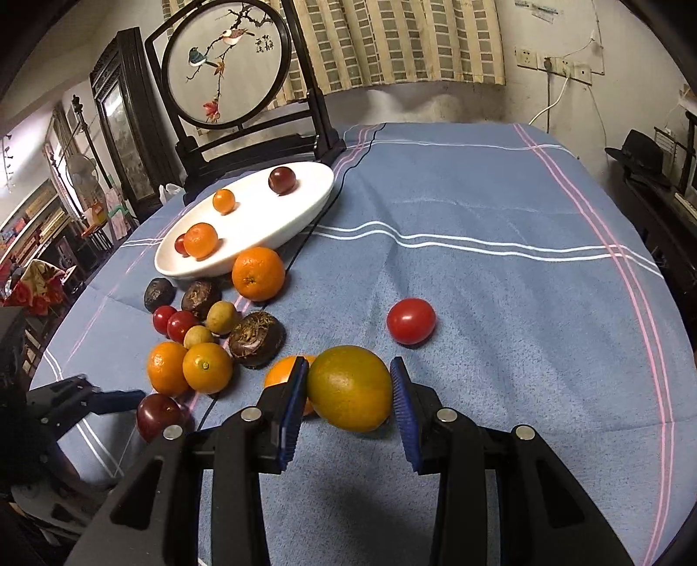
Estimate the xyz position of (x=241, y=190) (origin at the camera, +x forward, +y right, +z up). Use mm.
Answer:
(392, -177, 174)

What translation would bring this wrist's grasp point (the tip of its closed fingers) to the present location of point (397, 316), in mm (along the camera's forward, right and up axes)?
(30, 27, 24)

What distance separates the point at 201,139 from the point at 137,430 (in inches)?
63.06

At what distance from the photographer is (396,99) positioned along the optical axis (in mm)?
845

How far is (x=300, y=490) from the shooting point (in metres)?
0.12

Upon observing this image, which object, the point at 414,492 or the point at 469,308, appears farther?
the point at 469,308

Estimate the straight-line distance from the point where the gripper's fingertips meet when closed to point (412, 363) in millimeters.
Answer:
45

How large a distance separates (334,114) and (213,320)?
1087 millimetres

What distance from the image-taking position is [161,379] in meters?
0.15

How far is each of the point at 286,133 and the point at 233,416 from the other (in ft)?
4.30

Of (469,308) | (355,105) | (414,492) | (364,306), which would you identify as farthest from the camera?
(355,105)

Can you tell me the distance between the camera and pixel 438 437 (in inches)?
2.80

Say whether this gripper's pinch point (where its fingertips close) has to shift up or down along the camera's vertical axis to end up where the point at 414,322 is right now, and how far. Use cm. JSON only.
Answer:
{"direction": "up", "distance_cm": 2.1}

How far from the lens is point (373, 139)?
1.575ft

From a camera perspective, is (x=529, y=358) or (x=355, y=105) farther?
(x=355, y=105)

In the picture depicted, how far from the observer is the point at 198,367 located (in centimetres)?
14.7

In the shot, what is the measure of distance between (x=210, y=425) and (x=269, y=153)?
0.49 m

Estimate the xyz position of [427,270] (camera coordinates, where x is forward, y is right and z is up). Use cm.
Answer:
(20.6, 6.1, 2.1)

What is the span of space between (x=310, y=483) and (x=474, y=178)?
1.187 feet

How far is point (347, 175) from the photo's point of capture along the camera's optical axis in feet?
1.21

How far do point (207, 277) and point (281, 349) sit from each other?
0.387 ft

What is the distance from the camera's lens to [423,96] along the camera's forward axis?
0.81m

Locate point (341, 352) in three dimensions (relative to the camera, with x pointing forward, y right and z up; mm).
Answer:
(113, -4, -24)

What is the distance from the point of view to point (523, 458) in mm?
53

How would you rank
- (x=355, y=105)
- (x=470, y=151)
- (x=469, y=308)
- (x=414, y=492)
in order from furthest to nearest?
(x=355, y=105) > (x=470, y=151) > (x=469, y=308) > (x=414, y=492)

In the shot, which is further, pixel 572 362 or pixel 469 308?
pixel 469 308

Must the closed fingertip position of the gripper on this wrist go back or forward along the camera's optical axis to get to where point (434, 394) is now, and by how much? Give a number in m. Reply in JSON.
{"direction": "back", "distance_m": 0.038}
